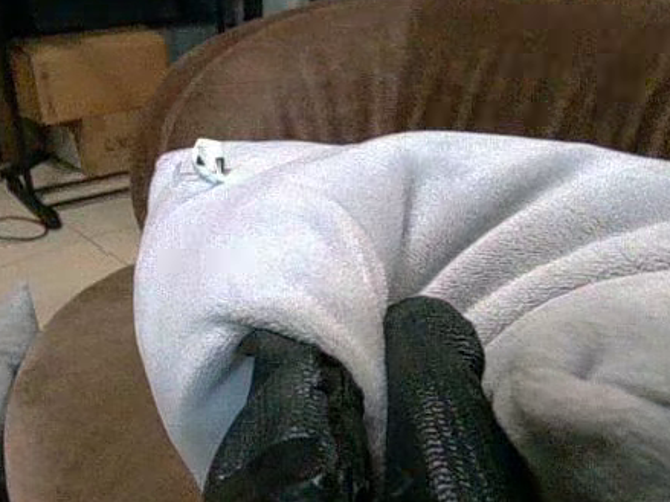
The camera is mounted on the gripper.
Q1. What distance separates point 347,203 from the camera?
A1. 11.2cm.

Q2. Tell me how much more distant point 502,156 is than point 397,455.
A2. 6.1cm.

Q3. Say the depth of point 611,142.
A3. 60.1cm.

Q4. Given 13cm, is point 620,363 nearer the camera than that? Yes or no?
A4. Yes.

Q5. Estimate the real-world distance between point 446,305 and point 397,455.
A5. 2.5cm.

Q6. Please give distance of point 620,363 from point 347,203.
A6. 5.6cm.

Q7. From this vantage point, how far off is point 446,305?
A7. 8.4cm.

